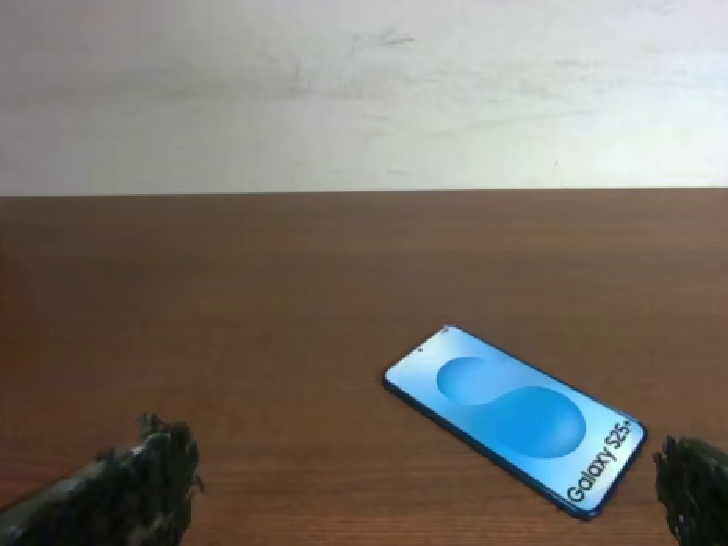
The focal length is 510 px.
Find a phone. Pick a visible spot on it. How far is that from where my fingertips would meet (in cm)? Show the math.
Where the fingertips would meet: at (432, 462), depth ≈ 9.5 cm
Phone: at (547, 431), depth ≈ 30.4 cm
Forward = object depth - fingertip depth = 30.4 - 9.5 = 20.9 cm
Right of the fingertips ≈ 6.6 cm
Down from the fingertips ≈ 5.5 cm
Total distance = √(forward² + right² + down²) = √(20.9² + 6.6² + 5.5²) = 22.6 cm
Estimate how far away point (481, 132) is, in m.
0.583
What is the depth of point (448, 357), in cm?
36.0
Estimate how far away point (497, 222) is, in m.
0.548
